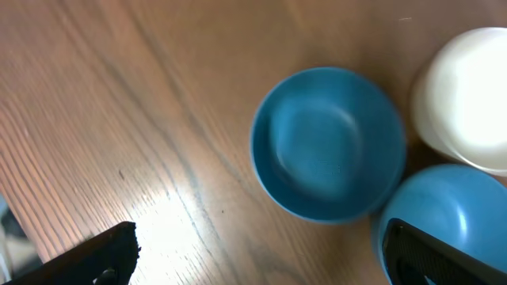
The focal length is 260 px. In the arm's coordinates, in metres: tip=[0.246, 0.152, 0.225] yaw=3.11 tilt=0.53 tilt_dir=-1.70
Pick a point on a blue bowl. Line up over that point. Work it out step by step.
Blue bowl: pixel (328, 137)
Spot straight below the gripper: (243, 181)
Gap right in the image ≈ 0.110 m
Gap up in the image ≈ 0.060 m
Image right, in the arm's axes = (cos(yaw), sin(yaw)) = (cos(3.11), sin(3.11)) = (-1.000, 0.032)
Image up, in the arm's axes = (-sin(yaw), cos(yaw)) = (-0.032, -1.000)
Move = gap right * image right + gap up * image up = 0.110 * (-1.000, 0.032) + 0.060 * (-0.032, -1.000) = (-0.112, -0.056) m
Goal = tip + move = (0.246, 0.152) + (-0.112, -0.056) = (0.134, 0.096) m
Distance to move = sqrt((-0.112)^2 + (-0.056)^2) = 0.125 m
Lined up to begin with (within 0.02 m)? 0.125 >= 0.02, so no
